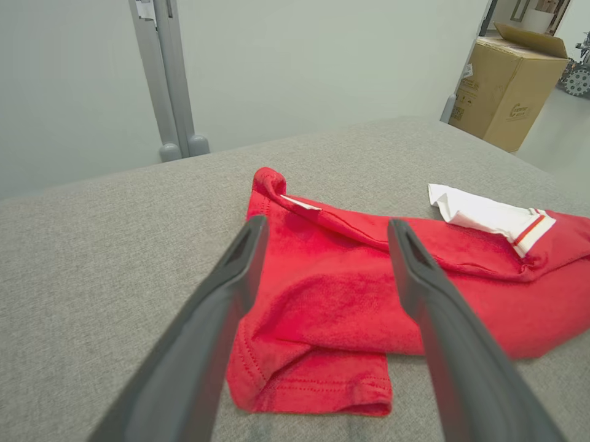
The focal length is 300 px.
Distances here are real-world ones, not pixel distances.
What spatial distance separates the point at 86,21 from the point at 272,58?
0.328m

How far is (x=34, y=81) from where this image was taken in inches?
17.87

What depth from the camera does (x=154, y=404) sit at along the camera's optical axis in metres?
0.057

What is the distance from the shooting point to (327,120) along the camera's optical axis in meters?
0.820

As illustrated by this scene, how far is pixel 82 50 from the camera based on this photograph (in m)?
0.462

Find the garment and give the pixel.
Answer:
[331, 295]

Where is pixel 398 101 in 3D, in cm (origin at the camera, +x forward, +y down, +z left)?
(90.8, -37.5, -32.4)

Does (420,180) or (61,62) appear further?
(61,62)

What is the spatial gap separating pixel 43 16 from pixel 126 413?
0.573 m

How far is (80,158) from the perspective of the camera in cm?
56.1

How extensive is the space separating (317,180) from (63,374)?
25.1 cm

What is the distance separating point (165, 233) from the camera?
253mm

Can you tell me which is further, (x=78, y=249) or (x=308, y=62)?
(x=308, y=62)

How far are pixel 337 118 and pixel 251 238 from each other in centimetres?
80.6

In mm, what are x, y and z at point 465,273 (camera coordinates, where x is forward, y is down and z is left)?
(226, 41, -133)

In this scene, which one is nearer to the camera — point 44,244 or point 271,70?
point 44,244

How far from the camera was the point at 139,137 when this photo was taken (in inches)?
23.53

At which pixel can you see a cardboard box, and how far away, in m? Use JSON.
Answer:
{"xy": [503, 86], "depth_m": 0.906}

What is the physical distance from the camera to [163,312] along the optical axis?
198 millimetres
